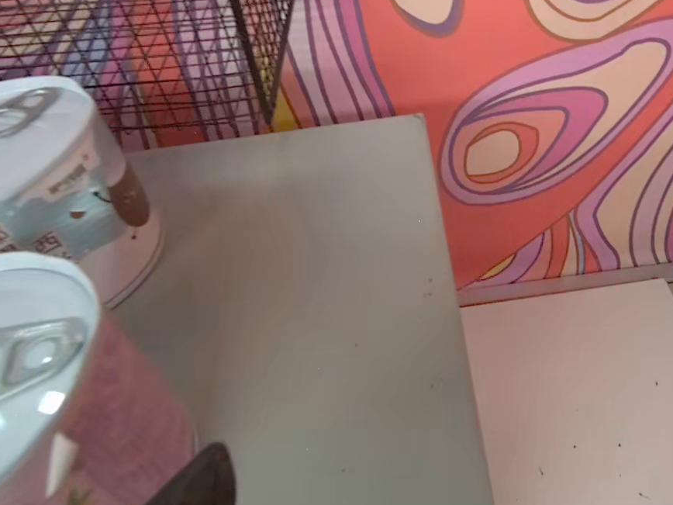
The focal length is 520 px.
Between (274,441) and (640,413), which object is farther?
(640,413)

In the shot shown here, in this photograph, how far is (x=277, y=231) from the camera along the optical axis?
0.245 metres

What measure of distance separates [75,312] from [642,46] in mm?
467

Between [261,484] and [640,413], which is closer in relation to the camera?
[261,484]

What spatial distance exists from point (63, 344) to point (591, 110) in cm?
47.3

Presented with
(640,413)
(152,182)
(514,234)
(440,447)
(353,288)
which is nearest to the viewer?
(440,447)

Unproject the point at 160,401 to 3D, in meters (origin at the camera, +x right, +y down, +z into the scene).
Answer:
(-0.048, 0.039, 0.176)

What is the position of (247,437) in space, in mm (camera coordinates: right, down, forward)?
(-25, 54, 187)

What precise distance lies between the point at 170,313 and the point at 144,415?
0.070m

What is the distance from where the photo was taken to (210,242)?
0.249 metres

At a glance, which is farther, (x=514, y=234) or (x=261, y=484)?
(x=514, y=234)

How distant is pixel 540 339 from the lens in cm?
56.6

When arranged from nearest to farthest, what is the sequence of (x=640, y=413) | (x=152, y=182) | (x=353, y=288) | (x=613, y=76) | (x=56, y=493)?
(x=56, y=493), (x=353, y=288), (x=152, y=182), (x=613, y=76), (x=640, y=413)

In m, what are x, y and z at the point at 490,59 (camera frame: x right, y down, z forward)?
(0.138, -0.164, 0.441)

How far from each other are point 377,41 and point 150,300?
0.979 ft

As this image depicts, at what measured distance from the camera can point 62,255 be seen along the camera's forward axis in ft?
0.720

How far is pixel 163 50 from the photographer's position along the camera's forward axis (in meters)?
0.469

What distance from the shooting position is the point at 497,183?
1.766 ft

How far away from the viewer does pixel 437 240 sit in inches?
8.69

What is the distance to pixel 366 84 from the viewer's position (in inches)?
18.61

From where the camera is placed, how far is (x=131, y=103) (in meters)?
0.507

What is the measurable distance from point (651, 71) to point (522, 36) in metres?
0.136

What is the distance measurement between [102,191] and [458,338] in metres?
0.139
